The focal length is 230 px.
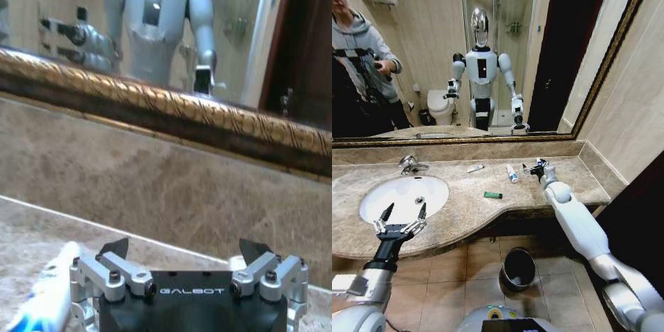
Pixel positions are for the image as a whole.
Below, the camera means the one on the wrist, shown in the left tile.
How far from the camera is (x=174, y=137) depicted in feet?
1.101

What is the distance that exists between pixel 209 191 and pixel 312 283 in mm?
193

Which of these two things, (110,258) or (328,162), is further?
(328,162)

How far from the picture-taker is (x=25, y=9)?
1335 mm

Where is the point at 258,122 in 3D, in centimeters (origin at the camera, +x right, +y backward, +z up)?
(12.1, -30.1, 4.2)

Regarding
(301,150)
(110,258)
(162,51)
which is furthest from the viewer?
(162,51)

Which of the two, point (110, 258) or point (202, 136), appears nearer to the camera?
point (110, 258)

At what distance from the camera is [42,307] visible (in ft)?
0.658

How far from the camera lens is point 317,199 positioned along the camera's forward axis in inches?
12.69

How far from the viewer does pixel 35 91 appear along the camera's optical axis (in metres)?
0.345

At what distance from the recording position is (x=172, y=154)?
34.0cm

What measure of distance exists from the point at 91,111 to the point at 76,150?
0.167 feet

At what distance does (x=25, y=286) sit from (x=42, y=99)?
0.646 feet

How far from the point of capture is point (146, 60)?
107.0cm

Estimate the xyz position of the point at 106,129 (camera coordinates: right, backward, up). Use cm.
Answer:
(-8.8, -34.6, 4.1)

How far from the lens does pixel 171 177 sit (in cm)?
34.7

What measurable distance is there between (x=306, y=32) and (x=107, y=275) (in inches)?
51.35
